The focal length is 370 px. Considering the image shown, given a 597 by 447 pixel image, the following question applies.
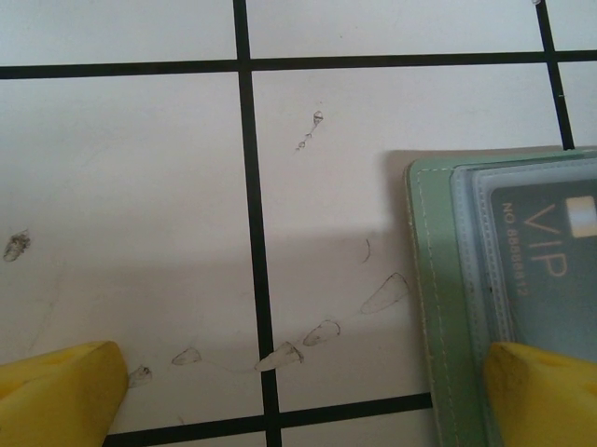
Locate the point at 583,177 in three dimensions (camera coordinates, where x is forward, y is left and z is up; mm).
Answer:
(103, -81, 14)

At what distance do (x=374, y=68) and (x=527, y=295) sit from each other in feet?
0.257

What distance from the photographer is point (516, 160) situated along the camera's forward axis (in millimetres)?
107

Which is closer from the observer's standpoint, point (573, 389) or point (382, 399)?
point (573, 389)

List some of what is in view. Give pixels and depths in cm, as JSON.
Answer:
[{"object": "grey-green card holder", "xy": [434, 279], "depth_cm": 9.8}]

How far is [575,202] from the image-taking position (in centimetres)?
10.2

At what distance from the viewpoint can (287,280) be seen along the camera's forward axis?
101 mm

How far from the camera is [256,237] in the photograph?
0.335ft

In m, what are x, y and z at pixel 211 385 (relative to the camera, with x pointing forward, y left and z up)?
(0.095, 0.022, -0.041)

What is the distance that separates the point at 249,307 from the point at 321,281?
0.021 metres

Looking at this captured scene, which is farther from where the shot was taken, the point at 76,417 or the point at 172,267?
the point at 172,267

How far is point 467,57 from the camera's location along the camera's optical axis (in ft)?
0.383

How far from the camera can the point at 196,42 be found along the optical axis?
0.356 feet

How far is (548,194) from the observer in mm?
101

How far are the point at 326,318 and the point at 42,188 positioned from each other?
84mm

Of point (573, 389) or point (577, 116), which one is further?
point (577, 116)

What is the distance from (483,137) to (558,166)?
22mm

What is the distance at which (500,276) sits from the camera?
9.7 cm
